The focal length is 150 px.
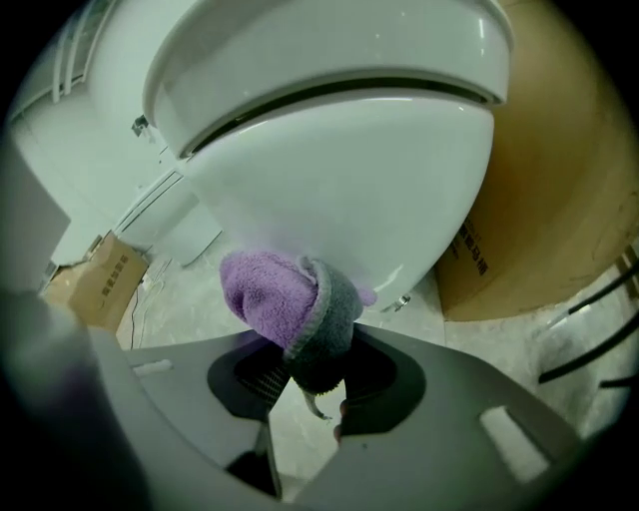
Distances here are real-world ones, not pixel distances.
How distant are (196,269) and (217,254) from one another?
153 mm

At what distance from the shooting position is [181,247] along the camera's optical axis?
0.68 meters

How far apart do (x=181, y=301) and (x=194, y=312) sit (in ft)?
0.50

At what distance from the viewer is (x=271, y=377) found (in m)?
0.08

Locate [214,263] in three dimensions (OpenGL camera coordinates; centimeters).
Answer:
(-53.2, -5.7, -67.7)

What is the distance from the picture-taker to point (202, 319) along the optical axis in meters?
0.49

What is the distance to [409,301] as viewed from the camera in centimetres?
38.9

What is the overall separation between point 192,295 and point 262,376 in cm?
77.1

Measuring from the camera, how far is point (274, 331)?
76 millimetres

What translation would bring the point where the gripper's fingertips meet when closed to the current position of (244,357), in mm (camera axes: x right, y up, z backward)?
(-28, 3, 48)

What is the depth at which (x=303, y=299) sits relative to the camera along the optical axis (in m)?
0.08

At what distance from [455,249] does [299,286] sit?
0.42 m

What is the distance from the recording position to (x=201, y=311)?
1.682 feet

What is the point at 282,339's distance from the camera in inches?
2.94

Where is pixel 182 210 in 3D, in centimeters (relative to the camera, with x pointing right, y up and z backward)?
(-72.3, 22.6, -62.2)

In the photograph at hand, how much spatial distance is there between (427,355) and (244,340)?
9.6cm

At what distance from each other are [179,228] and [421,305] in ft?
3.66

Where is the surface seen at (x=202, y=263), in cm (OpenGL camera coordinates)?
(-63.7, -6.1, -70.4)

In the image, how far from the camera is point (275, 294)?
80mm
